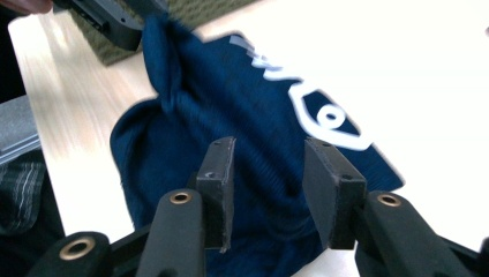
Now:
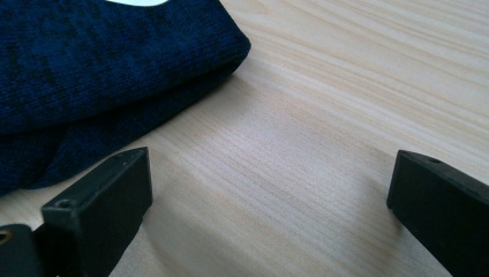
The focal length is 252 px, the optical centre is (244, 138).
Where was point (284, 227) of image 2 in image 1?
out of view
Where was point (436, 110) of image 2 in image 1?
out of view
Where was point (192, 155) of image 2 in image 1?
out of view
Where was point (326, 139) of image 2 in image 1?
out of view
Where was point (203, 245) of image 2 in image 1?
out of view
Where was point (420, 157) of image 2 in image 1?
on the gripper
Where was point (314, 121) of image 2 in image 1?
out of view
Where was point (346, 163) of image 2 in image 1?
out of view
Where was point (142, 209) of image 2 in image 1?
on the gripper
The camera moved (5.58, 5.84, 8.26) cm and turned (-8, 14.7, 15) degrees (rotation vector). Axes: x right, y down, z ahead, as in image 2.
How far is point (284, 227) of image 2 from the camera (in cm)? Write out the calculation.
Same point in image 1: out of view, so can't triangulate
Estimated depth: about 9.4 cm
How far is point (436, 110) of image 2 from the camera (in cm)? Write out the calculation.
Same point in image 1: out of view, so can't triangulate
Estimated depth: about 11.8 cm
